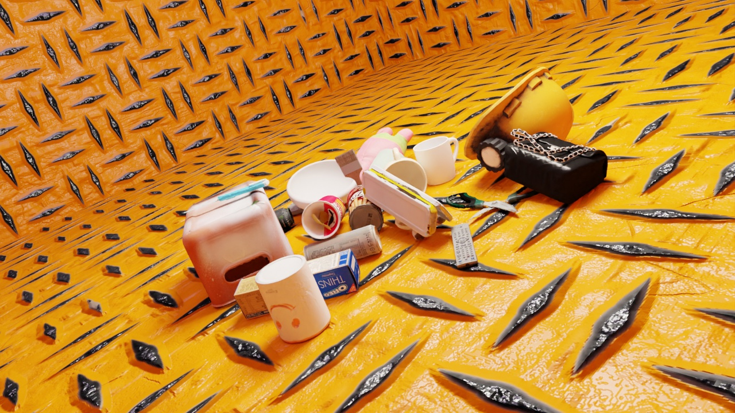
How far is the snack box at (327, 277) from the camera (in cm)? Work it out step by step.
Opposite edges: (236, 302), (359, 267)
True size ≈ 21.3 cm
Size in the image = √((359 − 236)² + (302 − 267)²) = 128 px
Focal length ≈ 530 px
Distance = focal length × true size ÷ size in the image = 530 × 21.3 ÷ 128 = 88.2 cm
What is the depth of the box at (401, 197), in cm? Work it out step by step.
Opposite edges: (363, 171), (450, 220)
True size ≈ 18.2 cm
Size in the image = √((450 − 363)² + (220 − 171)²) = 100 px
Distance = focal length × true size ÷ size in the image = 530 × 18.2 ÷ 100 = 96.5 cm
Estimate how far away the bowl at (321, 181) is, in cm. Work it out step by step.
Opposite edges: (286, 192), (355, 181)
True size ≈ 16.8 cm
Size in the image = √((355 − 286)² + (192 − 181)²) = 70 px
Distance = focal length × true size ÷ size in the image = 530 × 16.8 ÷ 70 = 127.2 cm
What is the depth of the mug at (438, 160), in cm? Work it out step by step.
Opposite edges: (436, 136), (436, 185)
True size ≈ 11.0 cm
Size in the image = 185 − 136 = 49 px
Distance = focal length × true size ÷ size in the image = 530 × 11.0 ÷ 49 = 119.0 cm
